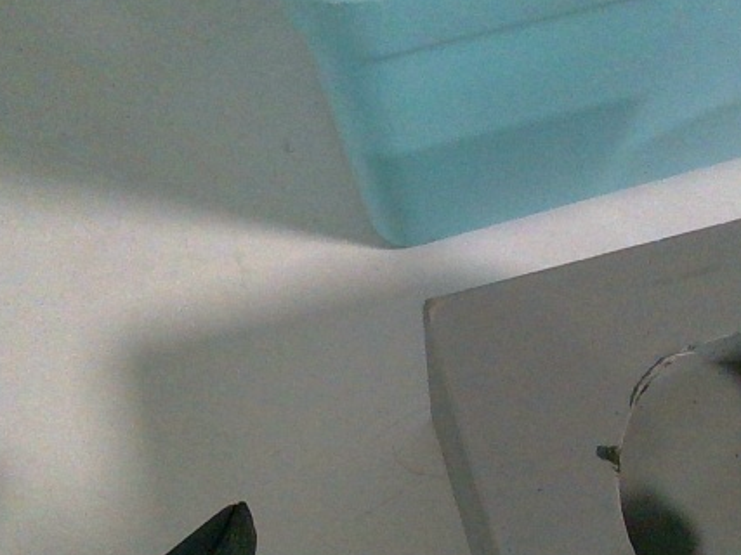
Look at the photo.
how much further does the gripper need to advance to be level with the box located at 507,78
Approximately 0.067 m.

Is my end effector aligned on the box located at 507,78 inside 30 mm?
No

